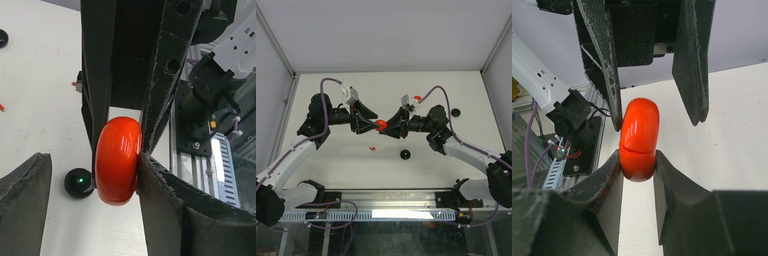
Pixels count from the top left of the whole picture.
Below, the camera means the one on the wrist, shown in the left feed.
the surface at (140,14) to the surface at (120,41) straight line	22 mm
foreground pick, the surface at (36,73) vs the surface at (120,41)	the surface at (120,41)
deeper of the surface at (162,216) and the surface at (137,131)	the surface at (137,131)
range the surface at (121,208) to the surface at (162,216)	363 mm
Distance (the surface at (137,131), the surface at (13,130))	365 mm
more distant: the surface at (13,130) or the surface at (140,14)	the surface at (13,130)
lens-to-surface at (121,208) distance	441 mm
